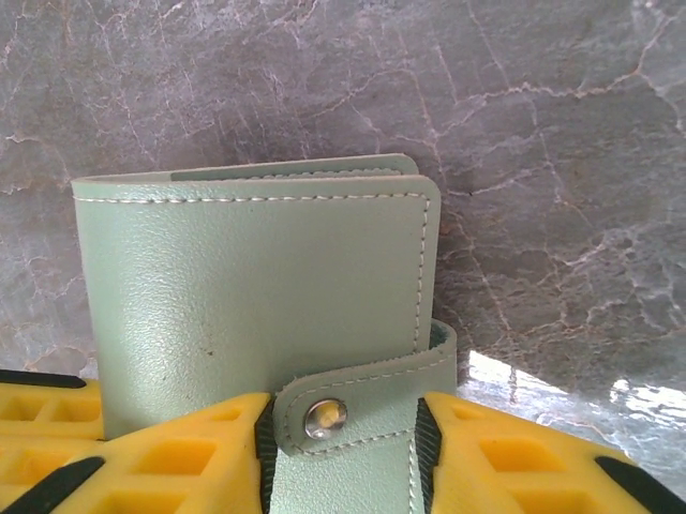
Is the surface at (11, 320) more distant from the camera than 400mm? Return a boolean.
False
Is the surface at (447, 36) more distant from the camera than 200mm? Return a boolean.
False
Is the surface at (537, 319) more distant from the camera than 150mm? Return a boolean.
False
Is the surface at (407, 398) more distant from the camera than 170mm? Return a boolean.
False
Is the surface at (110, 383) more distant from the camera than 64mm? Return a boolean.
True
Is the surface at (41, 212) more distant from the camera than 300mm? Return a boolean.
False
